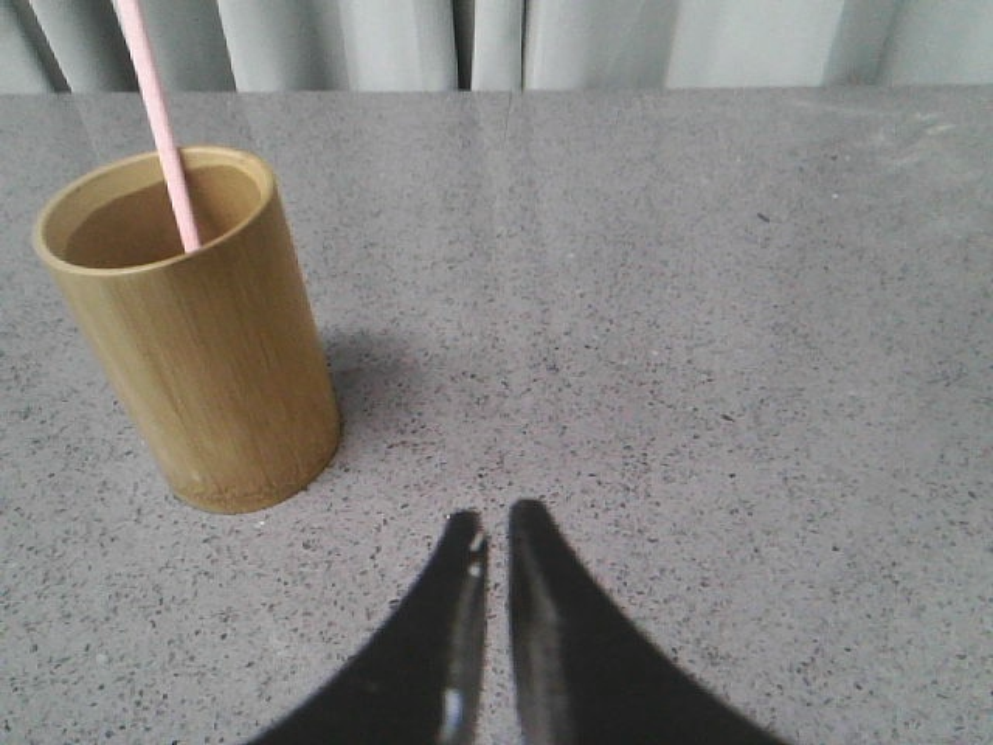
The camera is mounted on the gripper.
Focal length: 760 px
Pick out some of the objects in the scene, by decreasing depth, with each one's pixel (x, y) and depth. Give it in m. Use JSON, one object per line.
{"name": "pink straw", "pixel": [145, 67], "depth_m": 0.265}
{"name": "brown cup", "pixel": [214, 351], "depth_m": 0.263}

